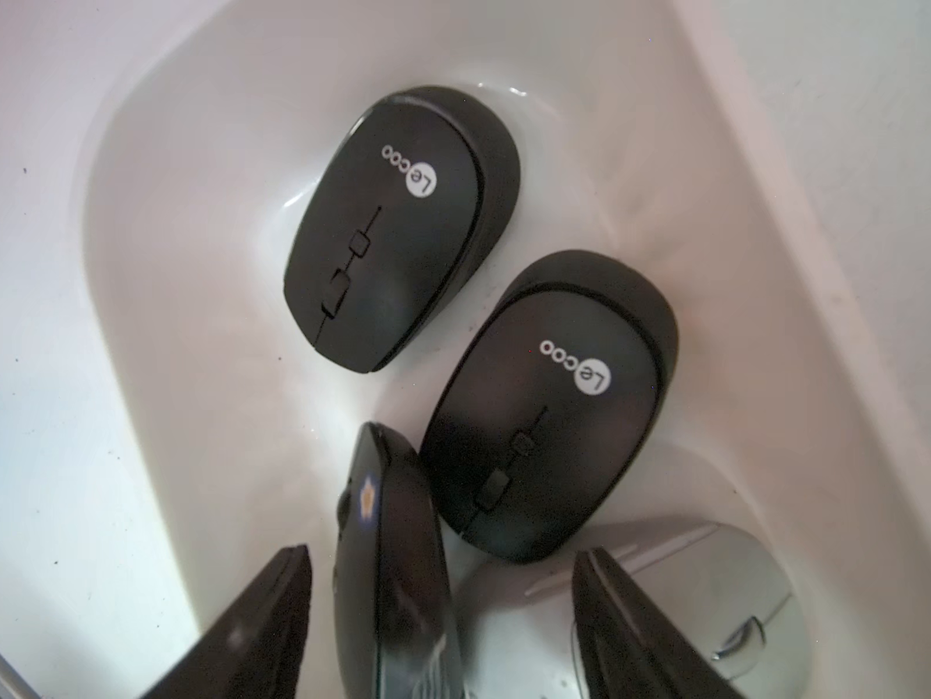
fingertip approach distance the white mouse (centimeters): 0.8
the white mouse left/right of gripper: right
